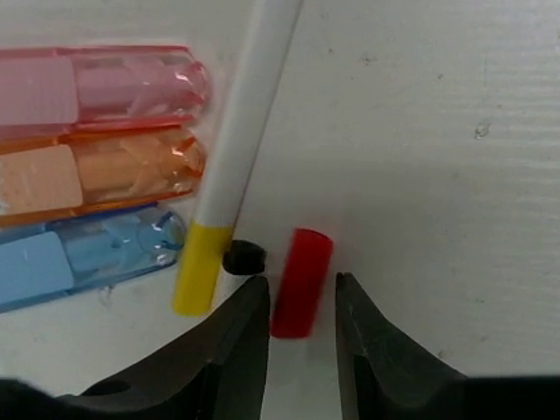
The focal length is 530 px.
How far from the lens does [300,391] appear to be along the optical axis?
164mm

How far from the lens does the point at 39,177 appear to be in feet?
0.539

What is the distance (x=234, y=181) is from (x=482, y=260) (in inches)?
2.82

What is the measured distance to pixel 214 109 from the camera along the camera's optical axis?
0.494 ft

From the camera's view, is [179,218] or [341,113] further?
[179,218]

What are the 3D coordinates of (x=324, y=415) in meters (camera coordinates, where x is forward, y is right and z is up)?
(0.163, 0.014, -0.064)

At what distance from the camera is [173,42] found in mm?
153

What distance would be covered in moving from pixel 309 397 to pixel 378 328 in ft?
0.242

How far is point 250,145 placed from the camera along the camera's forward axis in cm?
15.0

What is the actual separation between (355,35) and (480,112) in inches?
1.47

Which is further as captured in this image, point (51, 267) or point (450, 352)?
point (51, 267)

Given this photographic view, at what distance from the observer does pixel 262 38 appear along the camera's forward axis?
0.140 meters

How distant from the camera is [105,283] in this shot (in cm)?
17.2

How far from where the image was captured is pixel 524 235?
132 millimetres

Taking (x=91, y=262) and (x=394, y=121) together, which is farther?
(x=91, y=262)

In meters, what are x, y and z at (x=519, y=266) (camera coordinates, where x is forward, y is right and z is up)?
(0.134, 0.063, -0.015)

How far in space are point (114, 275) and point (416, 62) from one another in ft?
0.357

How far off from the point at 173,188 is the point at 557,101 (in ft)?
0.344

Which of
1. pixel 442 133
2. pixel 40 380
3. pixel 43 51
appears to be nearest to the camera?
pixel 442 133

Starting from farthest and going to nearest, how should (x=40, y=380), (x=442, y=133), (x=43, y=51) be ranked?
1. (x=40, y=380)
2. (x=43, y=51)
3. (x=442, y=133)

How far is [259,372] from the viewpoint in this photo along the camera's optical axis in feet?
0.424

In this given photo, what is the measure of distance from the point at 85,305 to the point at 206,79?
90 mm

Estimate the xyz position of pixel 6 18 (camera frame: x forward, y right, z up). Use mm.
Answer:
(169, -84, 59)
